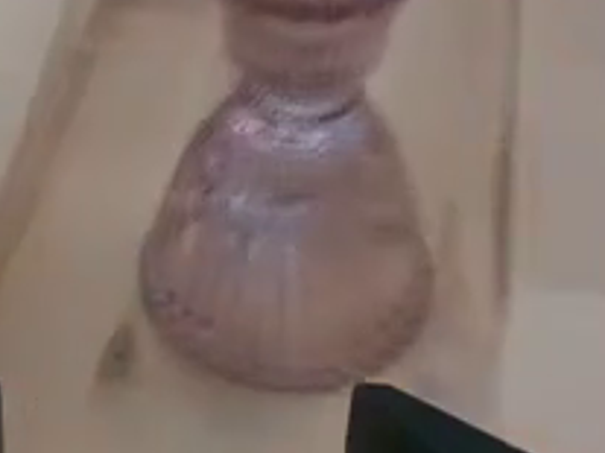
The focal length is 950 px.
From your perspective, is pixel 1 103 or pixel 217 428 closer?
pixel 217 428

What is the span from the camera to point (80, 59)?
0.290 metres

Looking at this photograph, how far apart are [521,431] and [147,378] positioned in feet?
0.266

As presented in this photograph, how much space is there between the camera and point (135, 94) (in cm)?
28.1

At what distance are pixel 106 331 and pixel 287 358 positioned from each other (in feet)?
0.146

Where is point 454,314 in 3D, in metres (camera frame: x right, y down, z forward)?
(0.034, 0.021, 0.235)

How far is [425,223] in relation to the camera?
254 mm

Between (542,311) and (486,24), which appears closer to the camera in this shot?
(542,311)

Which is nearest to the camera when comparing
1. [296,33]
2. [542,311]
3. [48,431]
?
[296,33]

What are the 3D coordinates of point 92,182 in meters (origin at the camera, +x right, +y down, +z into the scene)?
(-0.057, -0.012, 0.255)

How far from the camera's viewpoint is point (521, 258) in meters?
0.248

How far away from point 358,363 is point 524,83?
11.5cm

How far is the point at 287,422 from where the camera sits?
0.690 ft

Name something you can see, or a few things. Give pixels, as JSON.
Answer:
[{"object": "pinkish glass candle stick holder", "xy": [287, 162]}]

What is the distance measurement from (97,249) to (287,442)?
7.1 cm

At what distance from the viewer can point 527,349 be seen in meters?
0.230

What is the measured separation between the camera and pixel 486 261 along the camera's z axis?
0.809 feet

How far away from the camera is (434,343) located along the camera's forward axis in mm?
229
